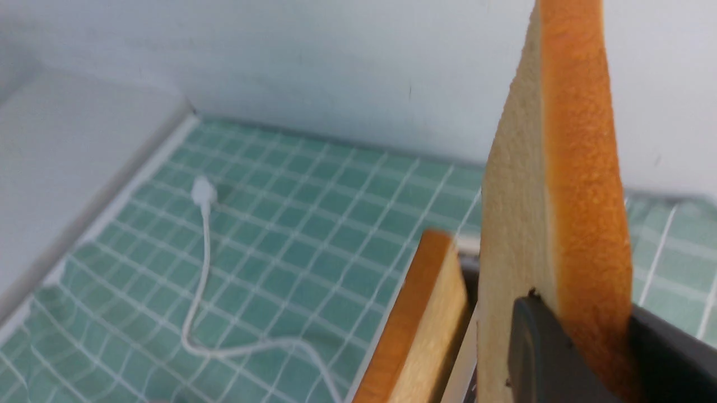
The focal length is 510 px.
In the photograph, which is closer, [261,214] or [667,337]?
[667,337]

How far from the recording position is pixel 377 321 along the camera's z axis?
1.664 feet

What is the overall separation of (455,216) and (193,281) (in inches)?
12.60

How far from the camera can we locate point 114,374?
556 mm

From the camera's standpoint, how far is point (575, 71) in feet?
0.352

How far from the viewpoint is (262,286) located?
0.583 metres

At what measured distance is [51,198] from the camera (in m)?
0.758

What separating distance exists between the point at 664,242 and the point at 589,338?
0.449 meters

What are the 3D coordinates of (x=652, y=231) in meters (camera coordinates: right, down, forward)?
(0.269, 0.020, 0.487)

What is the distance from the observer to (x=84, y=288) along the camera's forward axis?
2.203 ft

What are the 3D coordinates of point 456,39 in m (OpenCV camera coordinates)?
(0.077, -0.152, 0.452)

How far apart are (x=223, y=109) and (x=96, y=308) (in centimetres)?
33.2

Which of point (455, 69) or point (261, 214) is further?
point (261, 214)

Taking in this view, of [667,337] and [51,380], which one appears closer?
[667,337]

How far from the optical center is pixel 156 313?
596 mm

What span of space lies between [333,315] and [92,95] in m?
0.671

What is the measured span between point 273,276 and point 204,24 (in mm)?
325

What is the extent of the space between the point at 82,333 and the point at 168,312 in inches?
4.69

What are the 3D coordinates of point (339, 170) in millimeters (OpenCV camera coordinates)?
(-40, -53, 669)

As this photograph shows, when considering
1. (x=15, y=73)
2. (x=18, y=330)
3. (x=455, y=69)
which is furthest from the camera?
(x=15, y=73)

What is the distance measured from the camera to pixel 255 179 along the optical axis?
710mm

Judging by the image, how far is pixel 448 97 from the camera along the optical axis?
51.6 centimetres

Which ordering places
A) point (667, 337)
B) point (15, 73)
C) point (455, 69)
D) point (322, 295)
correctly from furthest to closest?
point (15, 73), point (322, 295), point (455, 69), point (667, 337)
